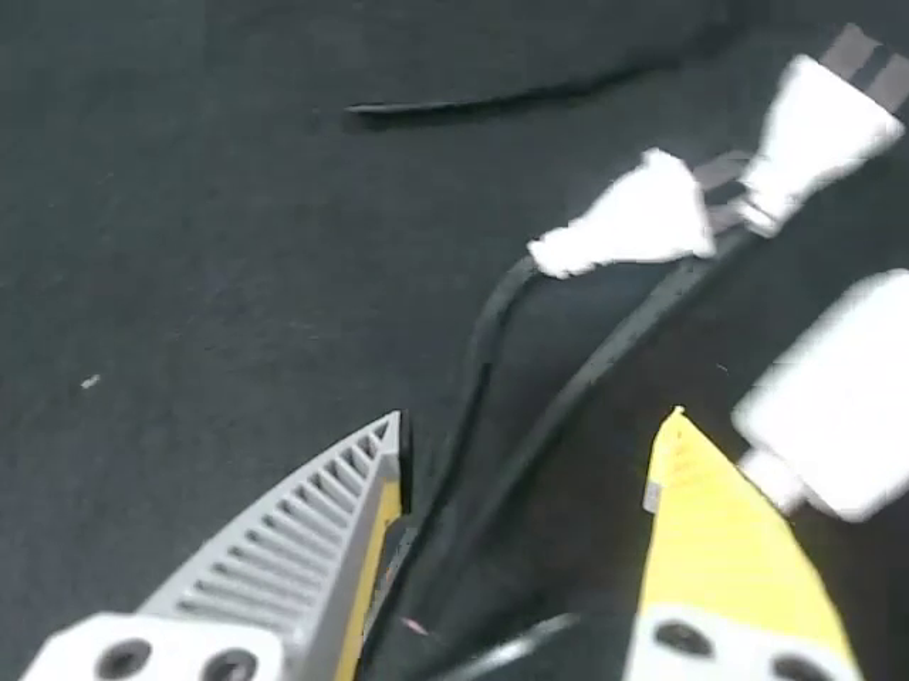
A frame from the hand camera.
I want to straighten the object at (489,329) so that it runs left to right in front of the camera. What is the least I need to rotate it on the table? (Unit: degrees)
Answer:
67
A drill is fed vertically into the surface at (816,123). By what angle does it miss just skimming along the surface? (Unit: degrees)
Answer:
80
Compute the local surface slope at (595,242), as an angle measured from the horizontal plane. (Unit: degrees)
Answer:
26
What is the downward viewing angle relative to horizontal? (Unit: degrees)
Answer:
83
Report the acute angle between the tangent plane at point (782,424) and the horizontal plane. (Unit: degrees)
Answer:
26
